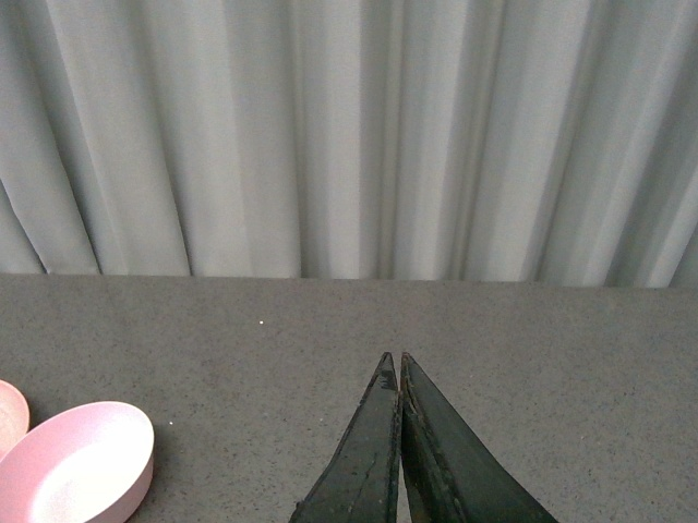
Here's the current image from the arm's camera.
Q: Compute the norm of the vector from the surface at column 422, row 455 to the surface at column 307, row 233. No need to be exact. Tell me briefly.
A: Roughly 0.63 meters.
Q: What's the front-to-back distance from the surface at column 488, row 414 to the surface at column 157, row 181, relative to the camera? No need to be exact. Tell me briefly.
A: About 0.14 meters.
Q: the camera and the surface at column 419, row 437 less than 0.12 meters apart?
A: yes
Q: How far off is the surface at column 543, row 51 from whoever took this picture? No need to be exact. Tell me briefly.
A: About 0.54 meters.
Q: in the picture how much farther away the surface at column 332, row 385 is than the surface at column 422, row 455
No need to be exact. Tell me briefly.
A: The surface at column 332, row 385 is 0.42 meters farther back.
